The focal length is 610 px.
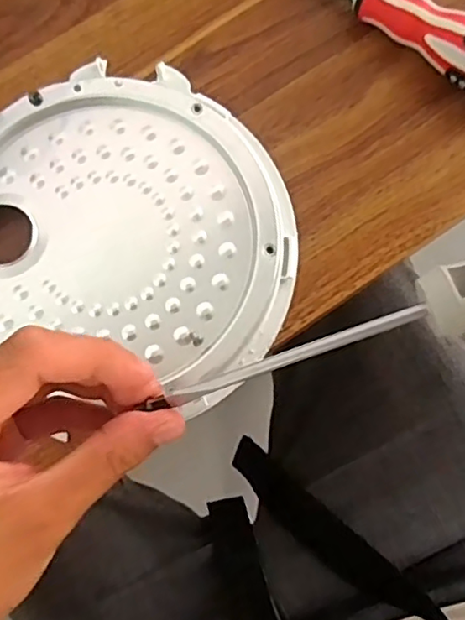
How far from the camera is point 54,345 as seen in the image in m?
0.19

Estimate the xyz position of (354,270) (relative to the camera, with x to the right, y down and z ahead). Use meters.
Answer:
(0.068, -0.022, 0.338)

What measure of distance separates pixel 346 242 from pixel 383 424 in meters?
0.20

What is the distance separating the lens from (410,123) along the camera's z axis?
0.35 metres

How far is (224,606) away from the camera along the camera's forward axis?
1.493 feet

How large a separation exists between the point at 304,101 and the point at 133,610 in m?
0.38

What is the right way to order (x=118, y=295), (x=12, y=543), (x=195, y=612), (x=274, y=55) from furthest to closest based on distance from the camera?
(x=195, y=612)
(x=274, y=55)
(x=118, y=295)
(x=12, y=543)

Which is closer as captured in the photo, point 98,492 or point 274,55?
point 98,492

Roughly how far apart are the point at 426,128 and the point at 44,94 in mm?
217

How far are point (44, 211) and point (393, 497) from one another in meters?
0.32

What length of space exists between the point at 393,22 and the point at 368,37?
0.02 meters

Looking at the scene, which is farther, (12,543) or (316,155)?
(316,155)

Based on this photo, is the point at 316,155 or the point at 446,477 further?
the point at 446,477

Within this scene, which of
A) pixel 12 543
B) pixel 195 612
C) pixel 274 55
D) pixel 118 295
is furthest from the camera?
pixel 195 612

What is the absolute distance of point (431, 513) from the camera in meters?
0.45

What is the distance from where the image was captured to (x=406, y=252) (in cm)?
34.1

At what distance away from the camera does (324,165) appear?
1.143ft

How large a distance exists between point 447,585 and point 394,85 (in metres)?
0.35

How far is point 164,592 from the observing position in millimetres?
466

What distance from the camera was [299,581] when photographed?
44.6 cm

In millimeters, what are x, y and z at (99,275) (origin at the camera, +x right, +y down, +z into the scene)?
(-71, -19, 327)

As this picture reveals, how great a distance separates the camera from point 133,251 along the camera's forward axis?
1.079ft

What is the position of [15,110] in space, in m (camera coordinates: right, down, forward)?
(-0.119, -0.109, 0.334)
